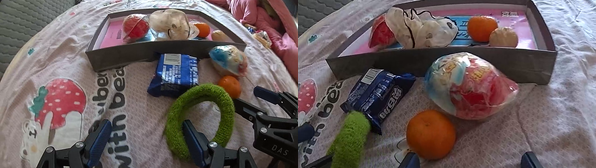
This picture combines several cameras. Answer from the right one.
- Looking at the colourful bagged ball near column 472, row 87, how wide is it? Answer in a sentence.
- I'd say 6.1 centimeters.
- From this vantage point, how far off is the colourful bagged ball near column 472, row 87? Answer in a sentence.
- It's 11.6 centimeters away.
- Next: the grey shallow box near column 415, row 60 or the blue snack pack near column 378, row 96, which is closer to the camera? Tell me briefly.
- The blue snack pack, I think.
